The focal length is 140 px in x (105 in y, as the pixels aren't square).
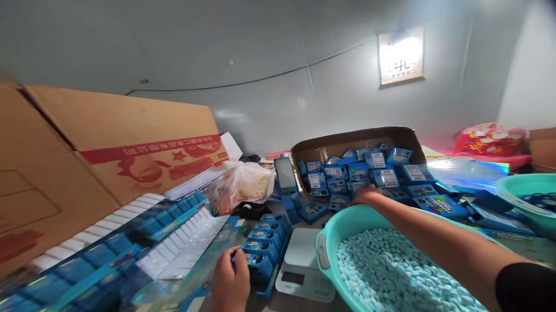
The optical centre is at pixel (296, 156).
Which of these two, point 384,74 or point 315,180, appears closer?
point 315,180

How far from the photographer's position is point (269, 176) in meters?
0.80

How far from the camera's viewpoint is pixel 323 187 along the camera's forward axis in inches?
24.83

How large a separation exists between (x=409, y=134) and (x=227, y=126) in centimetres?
140.9

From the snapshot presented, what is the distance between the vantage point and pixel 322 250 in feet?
0.98

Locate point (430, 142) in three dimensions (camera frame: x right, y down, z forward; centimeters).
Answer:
(141.2, -19.3, 144.1)

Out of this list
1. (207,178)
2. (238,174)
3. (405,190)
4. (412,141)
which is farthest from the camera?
(238,174)

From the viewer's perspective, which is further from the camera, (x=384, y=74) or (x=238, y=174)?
(x=384, y=74)

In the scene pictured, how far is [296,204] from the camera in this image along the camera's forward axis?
580mm

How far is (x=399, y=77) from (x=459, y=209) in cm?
120.1

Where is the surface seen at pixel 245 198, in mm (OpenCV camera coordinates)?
(-263, 288, 701)

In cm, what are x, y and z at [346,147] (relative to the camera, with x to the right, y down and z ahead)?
(25.8, -5.9, 70.3)

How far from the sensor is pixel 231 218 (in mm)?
568

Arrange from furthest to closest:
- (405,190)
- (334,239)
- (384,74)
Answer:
(384,74)
(405,190)
(334,239)

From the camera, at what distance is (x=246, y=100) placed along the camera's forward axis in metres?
1.19

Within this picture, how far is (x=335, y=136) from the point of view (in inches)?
24.72

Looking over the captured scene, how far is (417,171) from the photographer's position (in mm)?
524

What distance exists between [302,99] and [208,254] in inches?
51.63

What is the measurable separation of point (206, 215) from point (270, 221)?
0.33 m

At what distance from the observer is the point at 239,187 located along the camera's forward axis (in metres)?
0.73

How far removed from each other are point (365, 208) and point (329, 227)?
169 mm

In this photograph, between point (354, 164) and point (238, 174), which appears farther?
point (238, 174)

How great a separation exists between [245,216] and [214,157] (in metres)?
0.49
